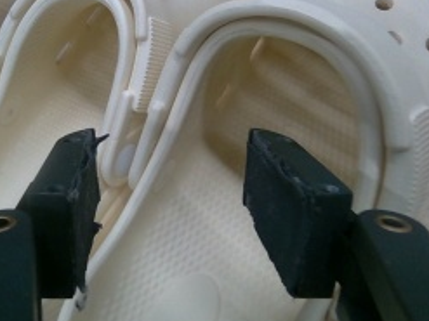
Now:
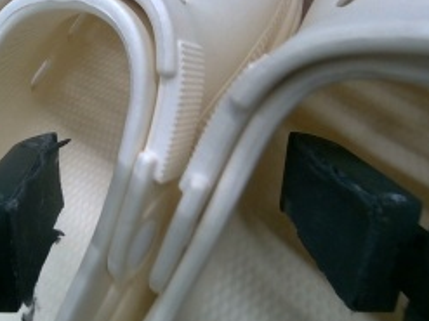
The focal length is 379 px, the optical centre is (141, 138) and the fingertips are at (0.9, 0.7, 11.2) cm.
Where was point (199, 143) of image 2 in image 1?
[158, 82]
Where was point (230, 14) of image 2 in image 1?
[198, 4]
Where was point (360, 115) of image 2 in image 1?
[302, 83]
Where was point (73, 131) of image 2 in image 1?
[87, 96]
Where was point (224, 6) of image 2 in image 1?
out of view
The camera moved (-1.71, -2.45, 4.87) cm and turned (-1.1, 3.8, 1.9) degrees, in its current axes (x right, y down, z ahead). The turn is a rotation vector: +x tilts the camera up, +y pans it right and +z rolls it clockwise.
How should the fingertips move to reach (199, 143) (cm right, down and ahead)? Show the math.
Same point in image 1: (158, 82)
Lens distortion: small
Corrected for the turn = (158, 82) rotated by (1.1, -3.8, -1.9) degrees = (131, 74)
Shift in y = 74 - 143 = -69 px
Pixels from centre = 74 - 138 = -64 px
Depth = (focal length * move down - pixels from centre * move ahead) / shift = (379 * (-2.45) - (-64) * 4.87) / (-69) = (-928.55 - (-311.68)) / (-69) = -616.87 / (-69) = 8.9 cm
Right of the camera = (x - centre x) * depth / focal length = (199 - 141) * 8.9 / 379 = 1.4 cm
Down from the camera = (y - centre y) * depth / focal length = (143 - 138) * 8.9 / 379 = 0.1 cm
From the fingertips = (right, down, depth) - fingertips = (1.4, 0.1, 8.9) - (0.9, 0.7, 11.2) = (0.5, -0.6, -2.3) cm
Would the fingertips close on that exact spot? maybe
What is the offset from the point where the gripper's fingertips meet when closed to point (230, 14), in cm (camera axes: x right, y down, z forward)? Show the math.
Same point in image 1: (198, 4)
Lens distortion: small
Corrected for the turn = (198, 4) rotated by (1.1, -3.8, -1.9) degrees = (168, -5)
Shift in x = 168 - 230 = -62 px
Pixels from centre = 168 - 141 = 27 px
Depth = (focal length * move right - pixels from centre * move ahead) / shift = (379 * (-1.71) - 27 * 4.87) / (-62) = (-648.09 - 131.49) / (-62) = -779.58 / (-62) = 12.6 cm
Right of the camera = (x - centre x) * depth / focal length = (230 - 141) * 12.6 / 379 = 3.0 cm
Down from the camera = (y - centre y) * depth / focal length = (14 - 138) * 12.6 / 379 = -4.1 cm
From the fingertips = (right, down, depth) - fingertips = (3.0, -4.1, 12.6) - (0.9, 0.7, 11.2) = (2.1, -4.8, 1.4) cm
Would the fingertips close on that exact spot? no
